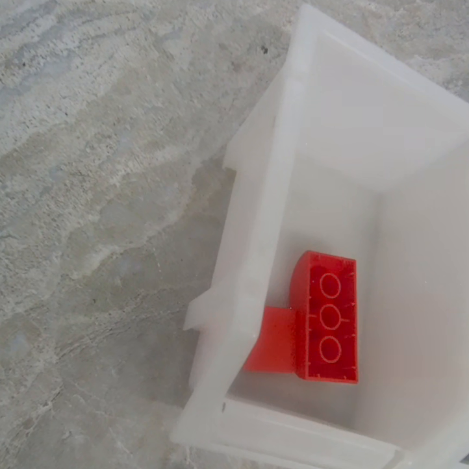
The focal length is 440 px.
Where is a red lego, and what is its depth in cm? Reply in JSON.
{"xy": [309, 332], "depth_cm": 23.0}
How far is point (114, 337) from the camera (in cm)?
21.0
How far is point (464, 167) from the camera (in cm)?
22.3
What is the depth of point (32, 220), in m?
0.206
